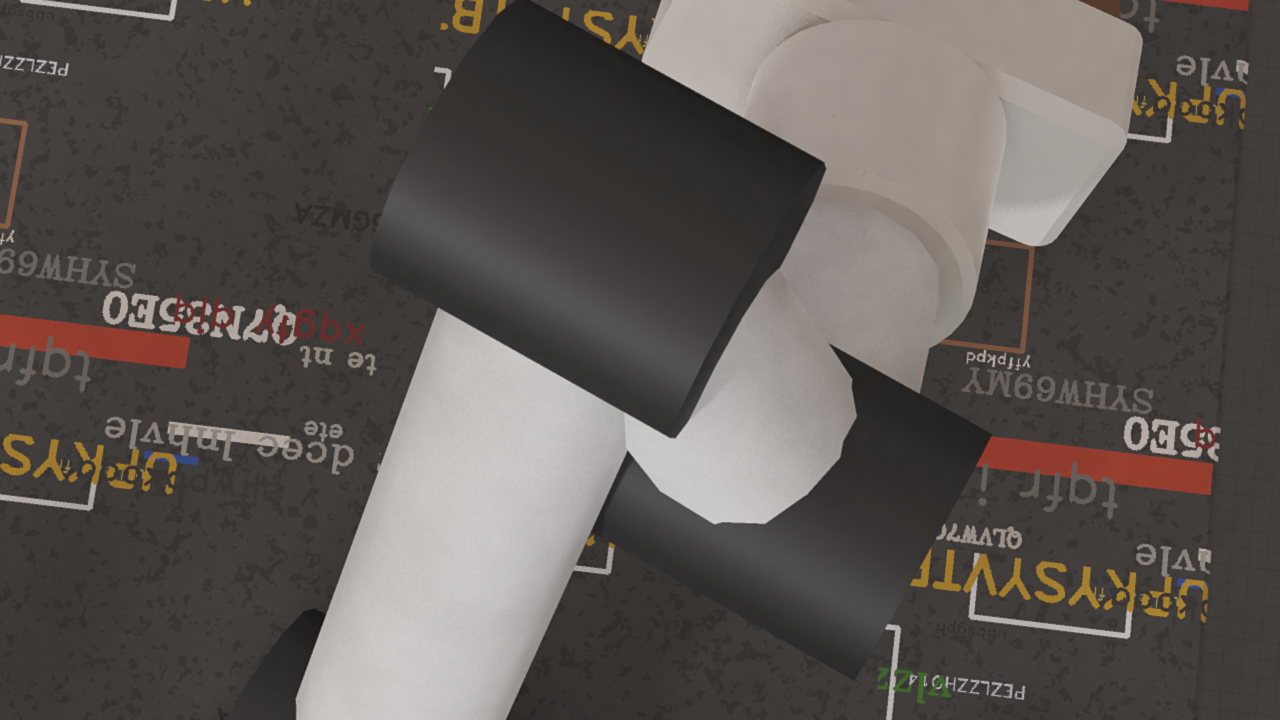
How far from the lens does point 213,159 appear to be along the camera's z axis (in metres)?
1.032

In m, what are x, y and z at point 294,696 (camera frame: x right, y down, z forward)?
(-0.088, 0.086, 0.779)

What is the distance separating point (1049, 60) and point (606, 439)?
0.206m

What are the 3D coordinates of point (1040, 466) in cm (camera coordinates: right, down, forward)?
(13.3, 3.5, 101.4)

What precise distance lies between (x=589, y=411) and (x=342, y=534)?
0.356 metres

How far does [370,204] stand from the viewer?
3.377 ft

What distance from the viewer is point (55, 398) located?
101.1cm

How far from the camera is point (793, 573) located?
27.44 inches

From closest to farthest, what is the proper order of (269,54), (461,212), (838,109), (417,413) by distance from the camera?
(461,212), (417,413), (838,109), (269,54)

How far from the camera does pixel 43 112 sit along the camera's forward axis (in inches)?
40.71

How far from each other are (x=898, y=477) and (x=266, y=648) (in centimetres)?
35.6

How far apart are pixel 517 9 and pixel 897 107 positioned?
0.156 meters

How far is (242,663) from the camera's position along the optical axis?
992mm

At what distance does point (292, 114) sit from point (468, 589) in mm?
368

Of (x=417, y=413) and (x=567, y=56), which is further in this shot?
(x=417, y=413)

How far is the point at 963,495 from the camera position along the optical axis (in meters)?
1.011

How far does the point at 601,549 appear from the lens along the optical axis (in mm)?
1003

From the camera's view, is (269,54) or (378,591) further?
(269,54)

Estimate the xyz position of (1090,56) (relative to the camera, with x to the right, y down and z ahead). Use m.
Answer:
(0.121, -0.081, 0.817)

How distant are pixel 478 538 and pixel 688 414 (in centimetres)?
6.6

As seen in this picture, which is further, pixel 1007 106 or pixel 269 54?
pixel 269 54

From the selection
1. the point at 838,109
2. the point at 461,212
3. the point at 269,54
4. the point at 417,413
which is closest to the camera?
the point at 461,212

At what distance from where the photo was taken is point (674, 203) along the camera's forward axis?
0.618 metres
